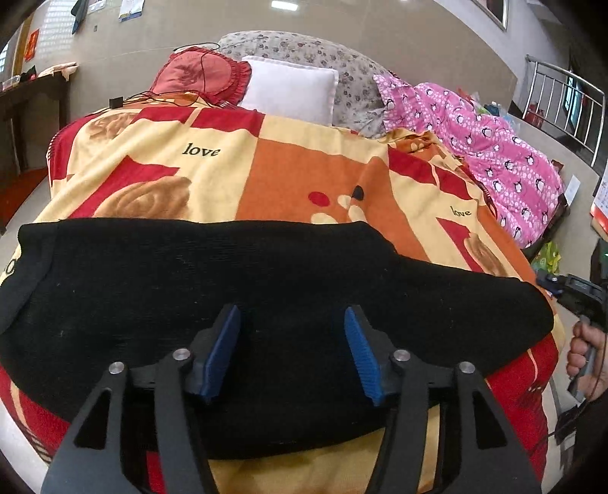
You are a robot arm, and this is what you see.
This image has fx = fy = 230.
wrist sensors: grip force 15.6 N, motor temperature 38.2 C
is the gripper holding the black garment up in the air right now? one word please no
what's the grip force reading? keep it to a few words 15.6 N
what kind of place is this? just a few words a bedroom, on a bed
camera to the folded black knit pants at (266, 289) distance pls 12.7 centimeters.
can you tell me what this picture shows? a black garment is laid out on a colorful patterned blanket in front of a gripper with blue pads, with pillows and a pink blanket behind it and a hand holding another device at the right.
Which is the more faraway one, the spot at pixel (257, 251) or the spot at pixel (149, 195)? The spot at pixel (149, 195).
